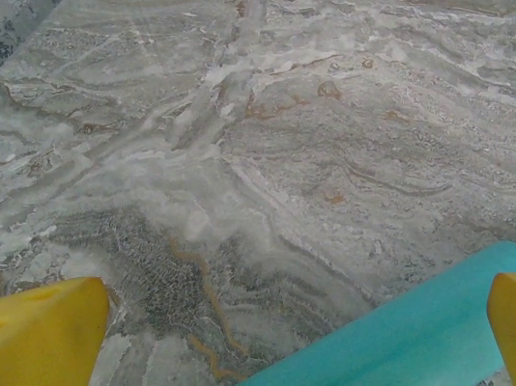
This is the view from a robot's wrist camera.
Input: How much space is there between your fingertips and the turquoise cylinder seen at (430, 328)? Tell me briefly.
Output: Straight-line range from the fingertips to the turquoise cylinder seen at (430, 328): 49 mm.
